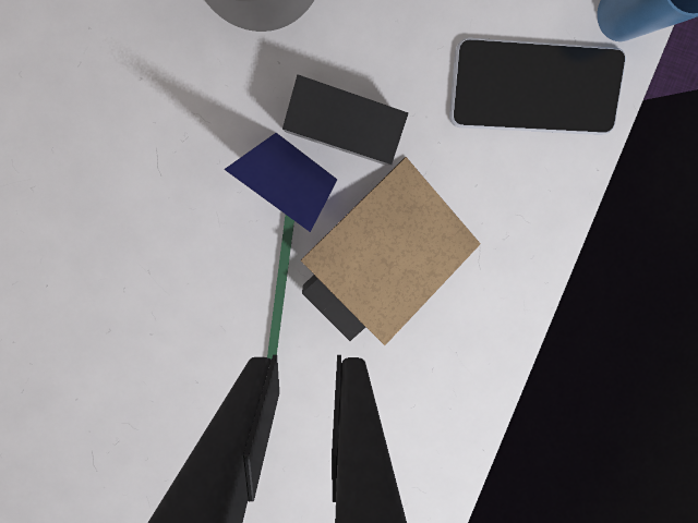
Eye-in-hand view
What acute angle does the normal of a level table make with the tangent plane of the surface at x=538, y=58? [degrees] approx. 90°
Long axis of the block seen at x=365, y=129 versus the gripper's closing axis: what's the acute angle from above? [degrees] approx. 17°
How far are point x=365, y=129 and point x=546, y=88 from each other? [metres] approx. 0.177 meters
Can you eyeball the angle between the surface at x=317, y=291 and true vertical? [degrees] approx. 90°
